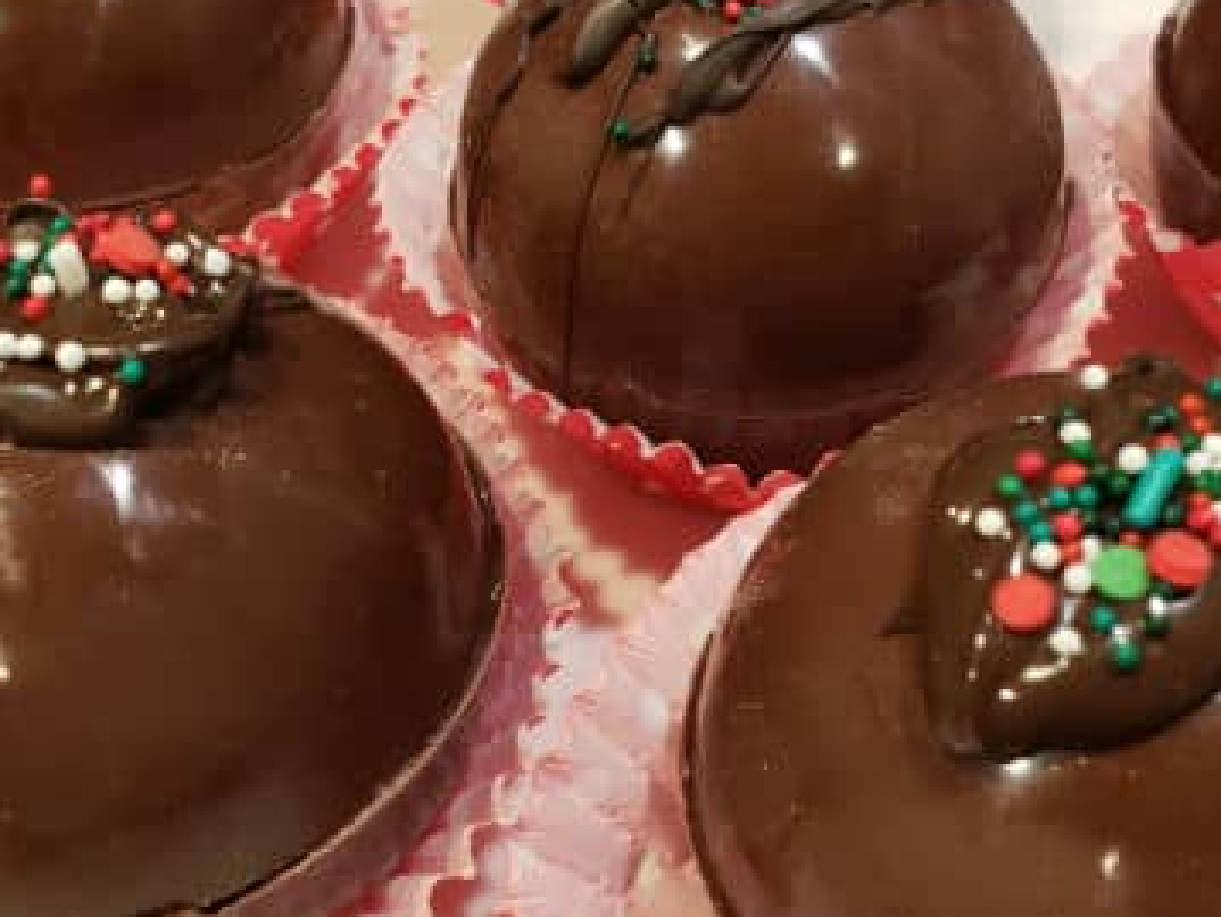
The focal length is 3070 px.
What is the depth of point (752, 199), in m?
0.27
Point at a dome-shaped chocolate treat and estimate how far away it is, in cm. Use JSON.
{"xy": [1120, 789], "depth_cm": 21.7}
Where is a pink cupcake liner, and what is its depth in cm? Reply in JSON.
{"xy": [625, 444], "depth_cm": 28.4}
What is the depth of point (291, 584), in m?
0.24
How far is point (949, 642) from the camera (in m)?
0.22
